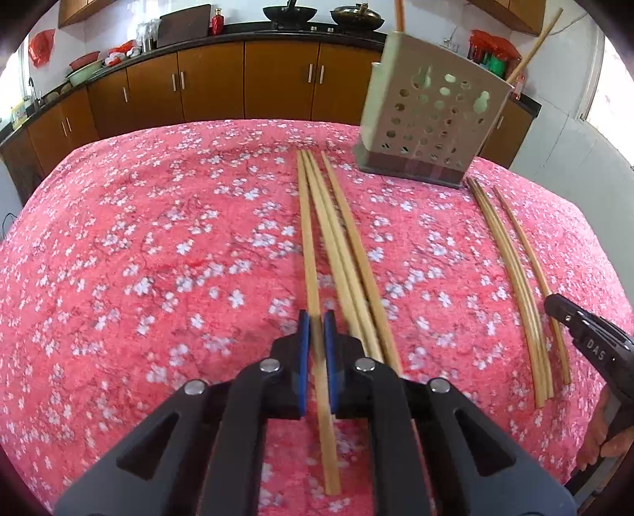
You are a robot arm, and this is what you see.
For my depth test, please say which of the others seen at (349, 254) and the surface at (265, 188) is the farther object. surface at (265, 188)
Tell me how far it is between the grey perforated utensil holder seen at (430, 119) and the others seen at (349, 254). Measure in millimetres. 151
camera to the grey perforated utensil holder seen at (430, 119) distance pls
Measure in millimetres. 178
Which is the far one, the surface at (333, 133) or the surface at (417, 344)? surface at (333, 133)
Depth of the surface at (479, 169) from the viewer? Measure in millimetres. 294
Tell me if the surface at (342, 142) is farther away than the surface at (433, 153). Yes
